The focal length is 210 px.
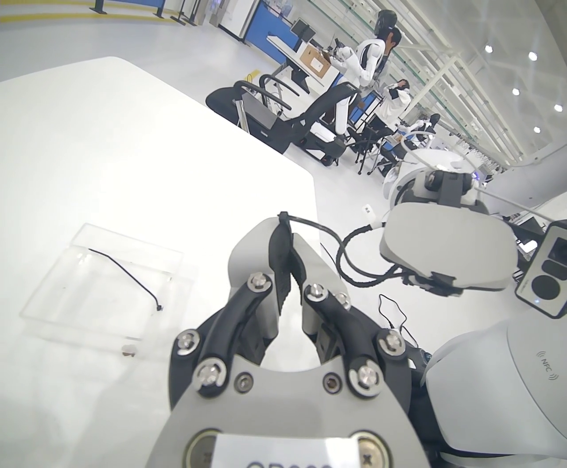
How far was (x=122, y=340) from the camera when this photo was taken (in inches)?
7.24

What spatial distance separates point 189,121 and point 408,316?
1.989 metres

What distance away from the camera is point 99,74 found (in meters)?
0.410

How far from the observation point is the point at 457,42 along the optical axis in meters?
3.738

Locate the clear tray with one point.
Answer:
[40,317]

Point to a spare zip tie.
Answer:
(135, 280)

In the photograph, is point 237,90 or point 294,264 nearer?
point 294,264

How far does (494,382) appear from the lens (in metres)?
0.294

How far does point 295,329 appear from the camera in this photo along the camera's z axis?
0.918 ft

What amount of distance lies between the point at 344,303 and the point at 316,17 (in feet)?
19.257

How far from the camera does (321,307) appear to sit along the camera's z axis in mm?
81

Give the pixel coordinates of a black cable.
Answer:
[350,260]

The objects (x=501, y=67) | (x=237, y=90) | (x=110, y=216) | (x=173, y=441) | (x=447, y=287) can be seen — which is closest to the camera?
(x=173, y=441)

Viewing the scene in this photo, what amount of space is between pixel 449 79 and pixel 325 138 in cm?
423.5

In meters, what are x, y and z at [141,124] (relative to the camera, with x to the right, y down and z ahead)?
(-0.280, -0.211, 0.392)

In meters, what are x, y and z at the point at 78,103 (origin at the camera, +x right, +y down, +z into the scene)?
(-0.357, -0.224, 0.331)

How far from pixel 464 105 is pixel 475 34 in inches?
52.68

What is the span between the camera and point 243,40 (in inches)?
153.34

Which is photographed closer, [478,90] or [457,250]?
[457,250]

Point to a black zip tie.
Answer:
[305,223]

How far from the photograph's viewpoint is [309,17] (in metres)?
3.976
